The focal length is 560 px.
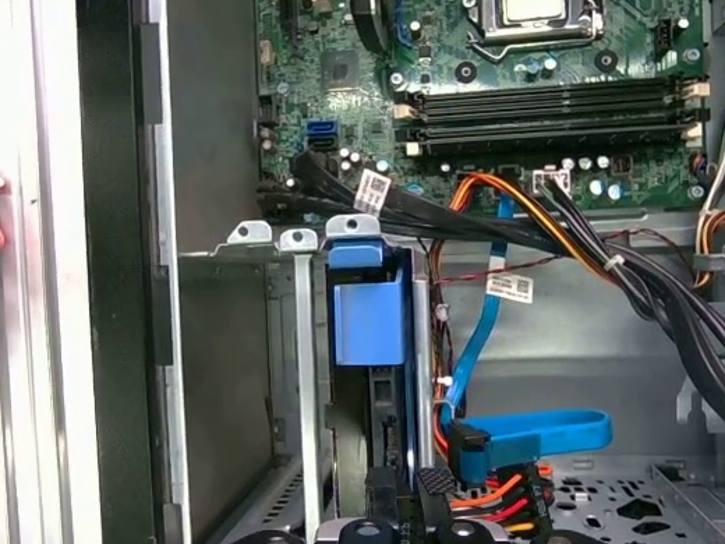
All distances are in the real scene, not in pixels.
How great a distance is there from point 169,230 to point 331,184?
99 millimetres

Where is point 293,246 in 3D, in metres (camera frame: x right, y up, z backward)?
(-0.022, 0.008, -0.179)

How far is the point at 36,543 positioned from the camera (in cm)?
37.6

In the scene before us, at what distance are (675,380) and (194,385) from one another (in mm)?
262

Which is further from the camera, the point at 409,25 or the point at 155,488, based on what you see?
the point at 409,25

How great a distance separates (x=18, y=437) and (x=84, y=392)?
60mm

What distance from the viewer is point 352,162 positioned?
315 millimetres

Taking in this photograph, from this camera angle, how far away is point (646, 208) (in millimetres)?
300

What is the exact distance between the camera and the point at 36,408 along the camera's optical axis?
37.5 centimetres

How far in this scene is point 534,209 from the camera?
0.26m

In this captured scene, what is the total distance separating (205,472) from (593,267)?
0.19m

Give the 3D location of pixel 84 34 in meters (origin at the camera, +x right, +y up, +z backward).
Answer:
(-0.086, 0.074, -0.173)

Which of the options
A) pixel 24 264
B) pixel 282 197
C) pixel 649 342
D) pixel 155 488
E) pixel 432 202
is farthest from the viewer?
pixel 24 264

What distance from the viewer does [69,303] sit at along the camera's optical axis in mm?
371

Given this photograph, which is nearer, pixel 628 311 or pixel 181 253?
pixel 181 253

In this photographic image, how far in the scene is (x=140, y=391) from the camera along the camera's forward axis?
171 mm

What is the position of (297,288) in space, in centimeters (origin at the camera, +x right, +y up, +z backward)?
(-2.1, -0.5, -18.4)

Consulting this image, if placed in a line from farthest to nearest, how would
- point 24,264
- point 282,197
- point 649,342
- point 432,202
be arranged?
point 24,264, point 649,342, point 282,197, point 432,202

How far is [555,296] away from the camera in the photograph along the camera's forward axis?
321 mm

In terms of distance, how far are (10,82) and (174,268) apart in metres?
0.30

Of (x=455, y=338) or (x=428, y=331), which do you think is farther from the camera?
(x=455, y=338)

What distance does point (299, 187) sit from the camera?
313 millimetres

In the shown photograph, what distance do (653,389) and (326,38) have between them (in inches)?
10.92
